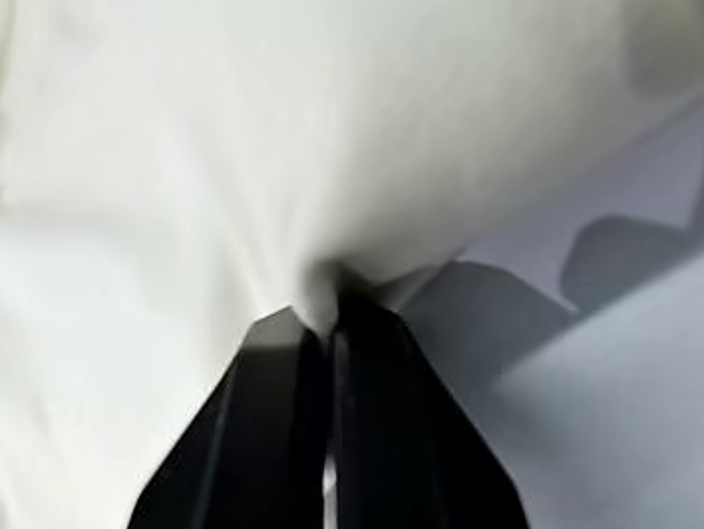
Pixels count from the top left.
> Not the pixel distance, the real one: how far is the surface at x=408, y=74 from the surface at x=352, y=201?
Approx. 0.016 metres.
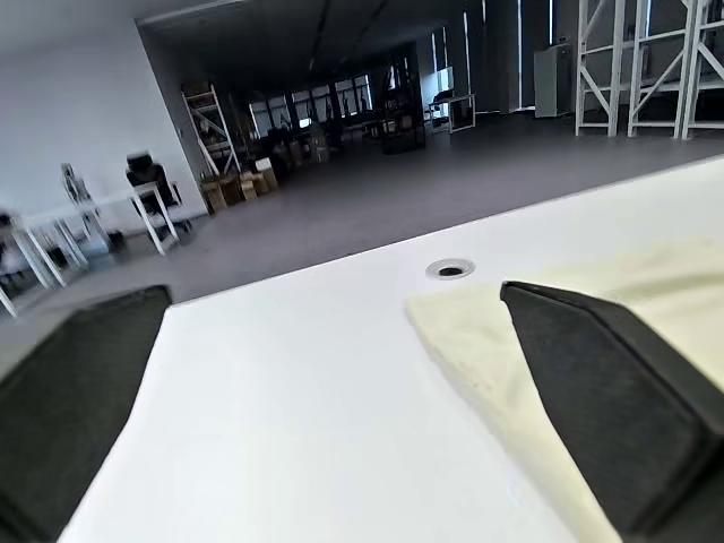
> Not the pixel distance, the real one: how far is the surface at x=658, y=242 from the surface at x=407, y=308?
Approx. 0.305 metres.
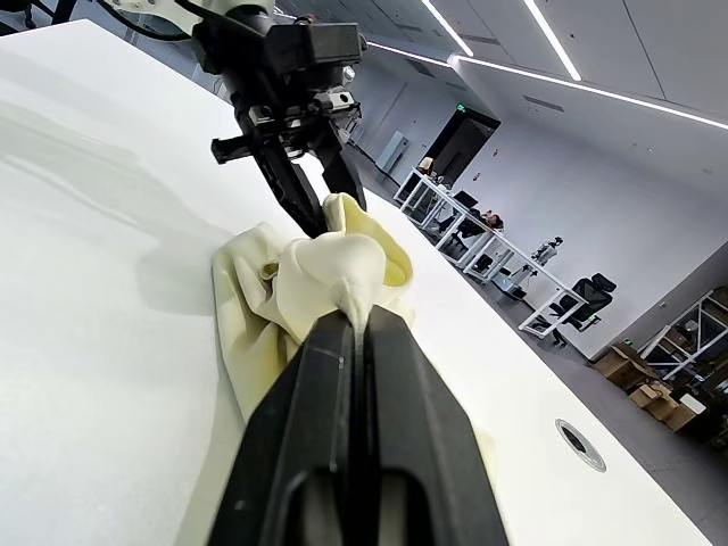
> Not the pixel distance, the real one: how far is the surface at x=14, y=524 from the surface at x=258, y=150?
Approx. 0.209 metres.
